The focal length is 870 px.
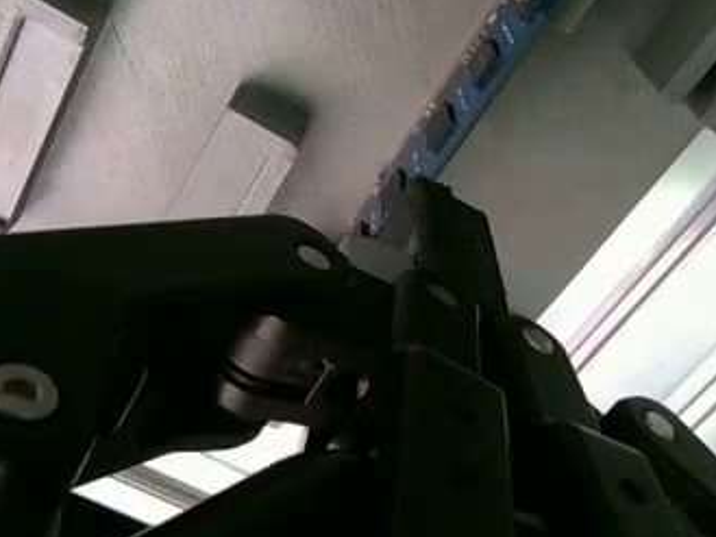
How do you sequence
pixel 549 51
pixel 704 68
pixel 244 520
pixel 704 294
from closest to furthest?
pixel 244 520, pixel 704 68, pixel 549 51, pixel 704 294

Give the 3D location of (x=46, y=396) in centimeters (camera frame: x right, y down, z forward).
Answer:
(-2.8, 1.1, 7.7)

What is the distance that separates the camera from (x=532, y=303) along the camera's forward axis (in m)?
0.21

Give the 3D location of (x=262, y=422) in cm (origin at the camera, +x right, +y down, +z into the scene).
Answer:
(-1.3, 2.1, 11.4)

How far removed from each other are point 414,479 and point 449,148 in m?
0.09

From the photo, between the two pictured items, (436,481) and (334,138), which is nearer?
(436,481)

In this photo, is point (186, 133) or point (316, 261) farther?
point (186, 133)

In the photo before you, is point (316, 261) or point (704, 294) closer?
point (316, 261)

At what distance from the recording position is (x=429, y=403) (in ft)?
0.31

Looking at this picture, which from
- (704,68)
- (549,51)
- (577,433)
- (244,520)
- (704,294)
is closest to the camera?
(244,520)

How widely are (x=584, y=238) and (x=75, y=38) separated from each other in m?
0.12

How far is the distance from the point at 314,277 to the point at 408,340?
0.051 feet

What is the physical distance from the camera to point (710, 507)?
0.11 metres

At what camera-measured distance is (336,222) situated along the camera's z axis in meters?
0.20

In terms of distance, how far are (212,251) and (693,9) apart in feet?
0.35

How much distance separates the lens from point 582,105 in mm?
185

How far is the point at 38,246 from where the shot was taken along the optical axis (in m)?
0.10

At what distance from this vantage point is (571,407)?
11.6cm

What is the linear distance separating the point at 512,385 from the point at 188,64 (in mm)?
106

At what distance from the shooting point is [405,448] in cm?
8.5

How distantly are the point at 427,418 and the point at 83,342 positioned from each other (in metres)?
0.04

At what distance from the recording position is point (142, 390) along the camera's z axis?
0.10 m

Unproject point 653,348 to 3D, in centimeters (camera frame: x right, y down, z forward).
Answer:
(7.7, 2.1, 22.2)
